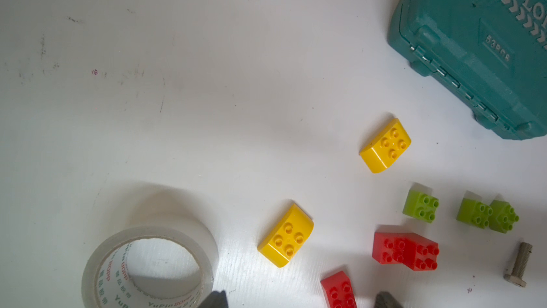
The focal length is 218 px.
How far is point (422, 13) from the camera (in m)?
0.215
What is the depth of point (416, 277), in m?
0.304
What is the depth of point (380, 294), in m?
0.092
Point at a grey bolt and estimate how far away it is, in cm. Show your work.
Position in the image: (516, 264)
Opposite edges: (513, 283), (528, 243)
Apparent size = √((528 - 513)² + (283 - 243)²) = 43 px
True size ≈ 6.4 cm
Distance from the camera = focal length · true size / apparent size = 218 · 6.4 / 43 = 32.4 cm
